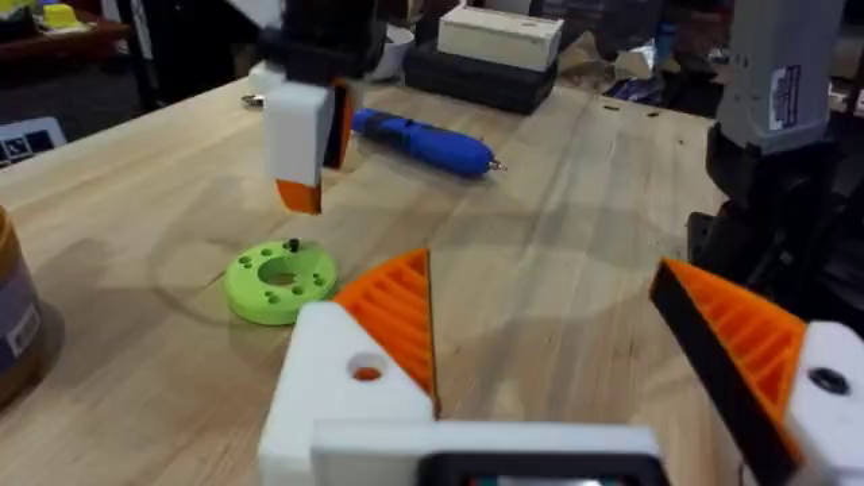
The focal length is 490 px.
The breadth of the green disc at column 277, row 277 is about 3 in.
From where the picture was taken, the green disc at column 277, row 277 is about 16 in away.
